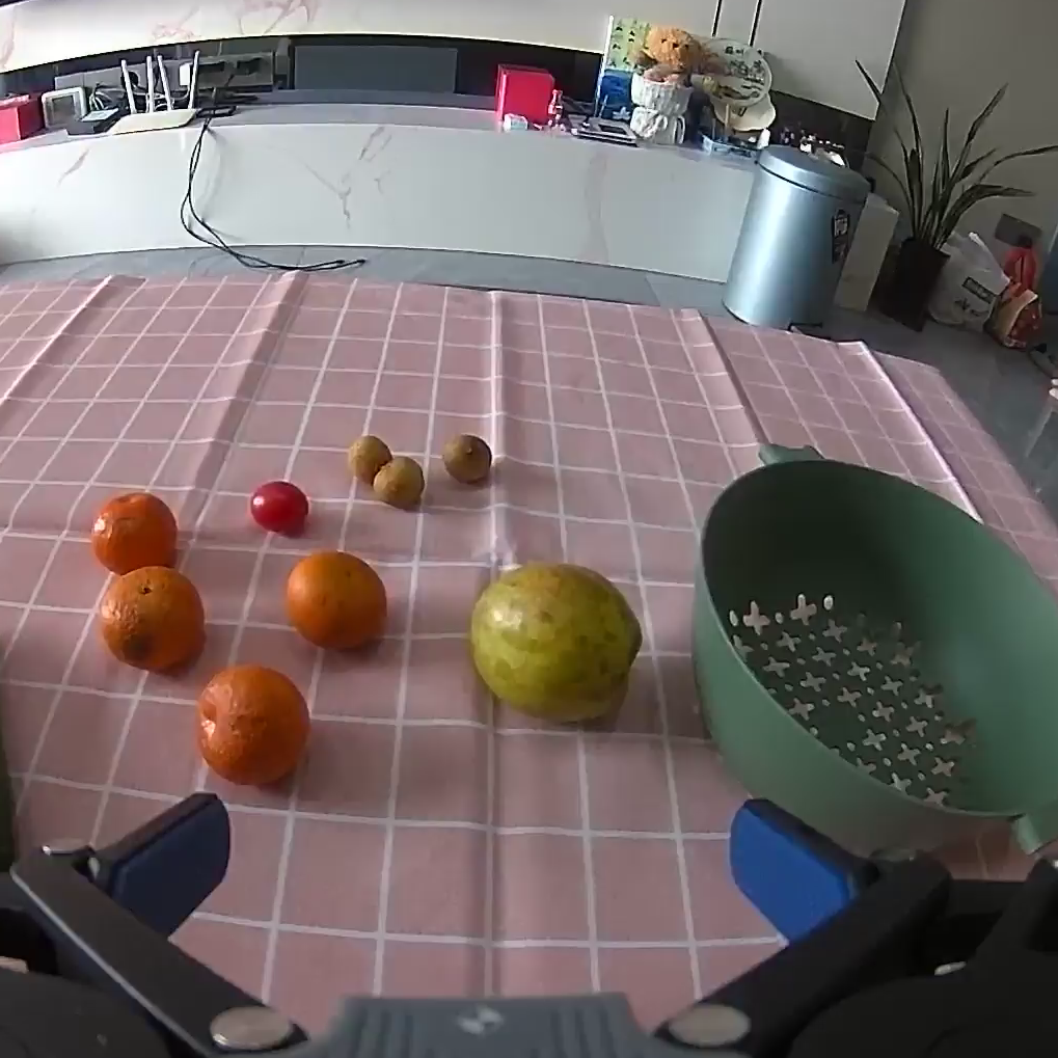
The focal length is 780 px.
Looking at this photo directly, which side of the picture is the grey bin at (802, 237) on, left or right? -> Right.
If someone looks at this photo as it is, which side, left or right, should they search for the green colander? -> Right.
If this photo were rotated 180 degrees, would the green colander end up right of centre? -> No.
